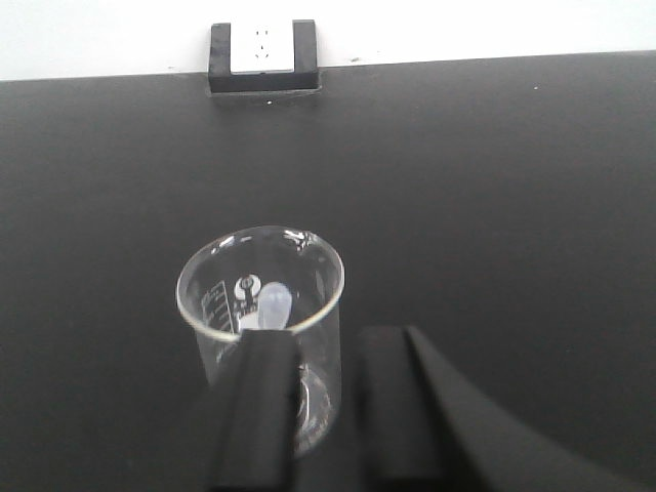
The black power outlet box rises 6 centimetres from the tabletop.
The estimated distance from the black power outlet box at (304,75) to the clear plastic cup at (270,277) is 46 centimetres.
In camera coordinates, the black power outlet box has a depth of 67 centimetres.
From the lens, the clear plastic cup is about 27 centimetres away.
